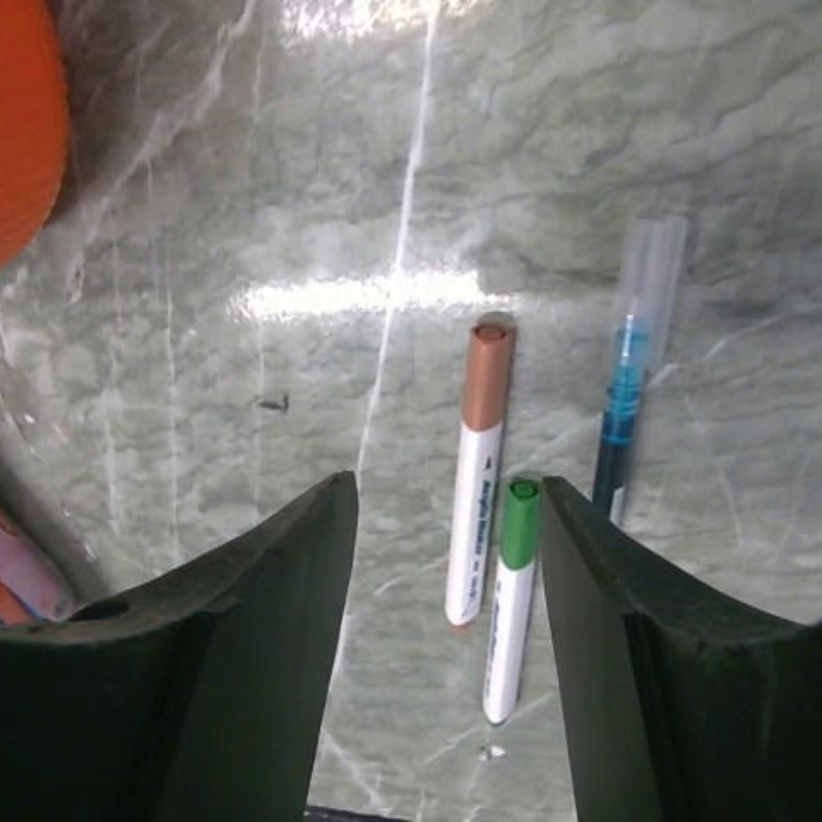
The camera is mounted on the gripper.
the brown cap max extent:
3.3 cm
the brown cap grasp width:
1.3 cm
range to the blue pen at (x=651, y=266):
17.1 cm
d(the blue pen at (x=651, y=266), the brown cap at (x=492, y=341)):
4.8 cm
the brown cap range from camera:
19.0 cm
